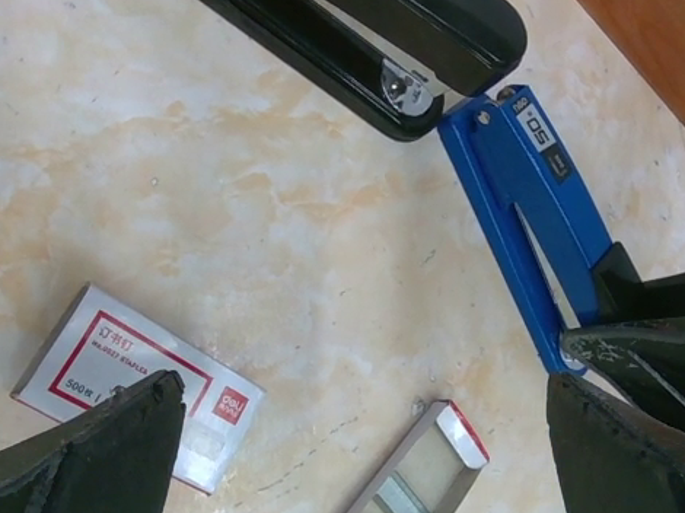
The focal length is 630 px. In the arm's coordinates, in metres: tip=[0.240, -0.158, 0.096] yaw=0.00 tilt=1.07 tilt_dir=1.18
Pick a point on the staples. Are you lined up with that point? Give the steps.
Staples: at (401, 494)
Where the gripper would land if it went straight down: (235, 379)
Gap right in the image: about 0.078 m
Gap up in the image: about -0.049 m
Image right, in the arm's axes = (cos(yaw), sin(yaw)) = (cos(0.00), sin(0.00)) = (1.000, 0.000)
Image up, in the arm's axes = (-sin(yaw), cos(yaw)) = (0.000, 1.000)
Move = gap right * image right + gap up * image up = 0.078 * (1.000, 0.000) + (-0.049) * (0.000, 1.000) = (0.078, -0.049) m
Goal = tip + move = (0.240, -0.158) + (0.078, -0.049) = (0.318, -0.207) m
Length of the move = sqrt(0.078^2 + (-0.049)^2) = 0.092 m
Lined up (within 0.02 m)? 0.092 >= 0.02, so no
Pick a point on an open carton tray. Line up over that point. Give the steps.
Open carton tray: at (459, 432)
Where the gripper would land if it went straight down: (235, 379)
Gap right in the image: about 0.108 m
Gap up in the image: about -0.025 m
Image right, in the arm's axes = (cos(yaw), sin(yaw)) = (cos(0.00), sin(0.00)) = (1.000, 0.000)
Image up, in the arm's axes = (-sin(yaw), cos(yaw)) = (0.000, 1.000)
Move = gap right * image right + gap up * image up = 0.108 * (1.000, 0.000) + (-0.025) * (0.000, 1.000) = (0.108, -0.025) m
Goal = tip + move = (0.240, -0.158) + (0.108, -0.025) = (0.348, -0.183) m
Length of the move = sqrt(0.108^2 + (-0.025)^2) = 0.111 m
Lined up before moving (within 0.02 m)? 0.111 >= 0.02, so no
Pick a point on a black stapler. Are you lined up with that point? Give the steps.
Black stapler: at (360, 24)
Where the gripper would land if it went straight down: (235, 379)
Gap right in the image: about 0.029 m
Gap up in the image: about 0.118 m
Image right, in the arm's axes = (cos(yaw), sin(yaw)) = (cos(0.00), sin(0.00)) = (1.000, 0.000)
Image up, in the arm's axes = (-sin(yaw), cos(yaw)) = (0.000, 1.000)
Move = gap right * image right + gap up * image up = 0.029 * (1.000, 0.000) + 0.118 * (0.000, 1.000) = (0.029, 0.118) m
Goal = tip + move = (0.240, -0.158) + (0.029, 0.118) = (0.269, -0.040) m
Length of the move = sqrt(0.029^2 + 0.118^2) = 0.122 m
Lined up (within 0.02 m)? 0.122 >= 0.02, so no
